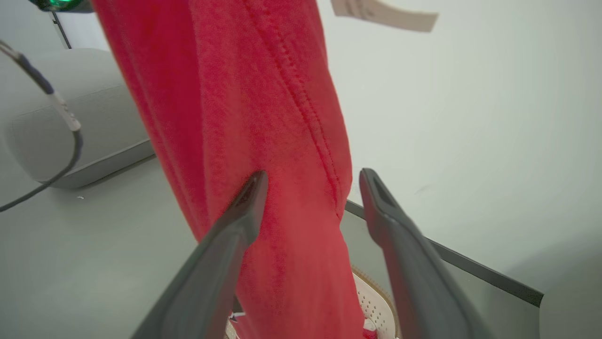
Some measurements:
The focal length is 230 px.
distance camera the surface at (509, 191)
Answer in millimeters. 411
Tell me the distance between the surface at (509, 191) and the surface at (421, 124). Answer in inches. 7.8
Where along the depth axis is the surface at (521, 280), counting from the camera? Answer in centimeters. 46.1
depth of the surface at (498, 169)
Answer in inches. 16.0
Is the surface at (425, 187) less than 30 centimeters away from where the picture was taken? No
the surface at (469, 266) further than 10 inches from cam Yes
